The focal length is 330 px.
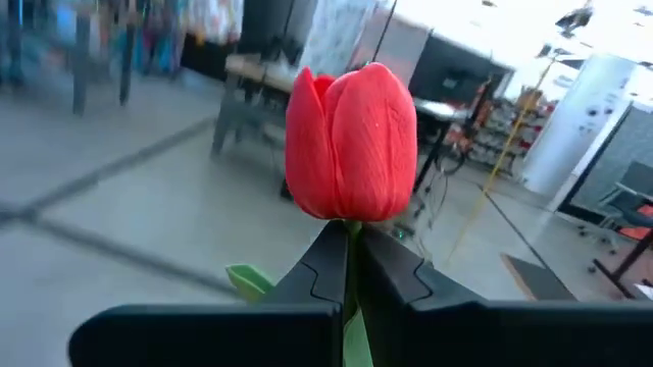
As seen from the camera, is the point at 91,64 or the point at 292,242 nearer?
the point at 292,242

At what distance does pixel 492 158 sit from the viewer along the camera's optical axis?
5821 mm

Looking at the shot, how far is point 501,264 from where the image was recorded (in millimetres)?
2899

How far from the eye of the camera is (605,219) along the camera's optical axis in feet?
15.027

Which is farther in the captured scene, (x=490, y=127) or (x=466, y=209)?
(x=490, y=127)

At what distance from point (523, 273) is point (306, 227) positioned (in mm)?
2010

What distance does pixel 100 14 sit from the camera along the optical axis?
2.610 m

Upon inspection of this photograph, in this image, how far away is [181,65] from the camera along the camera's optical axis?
476.8cm

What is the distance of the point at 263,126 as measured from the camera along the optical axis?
2964 millimetres

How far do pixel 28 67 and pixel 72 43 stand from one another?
2.974ft

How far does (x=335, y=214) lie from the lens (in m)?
0.096

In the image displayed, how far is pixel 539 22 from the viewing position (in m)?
4.727

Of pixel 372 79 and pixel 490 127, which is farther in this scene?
pixel 490 127

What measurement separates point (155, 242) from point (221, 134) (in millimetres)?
1342

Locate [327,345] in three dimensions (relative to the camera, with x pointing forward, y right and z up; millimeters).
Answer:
(34, 0, -17)

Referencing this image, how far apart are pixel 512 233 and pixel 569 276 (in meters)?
0.671

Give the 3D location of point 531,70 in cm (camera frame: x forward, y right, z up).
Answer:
(507.3, 318.7, 170.7)

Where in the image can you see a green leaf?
(250,280)
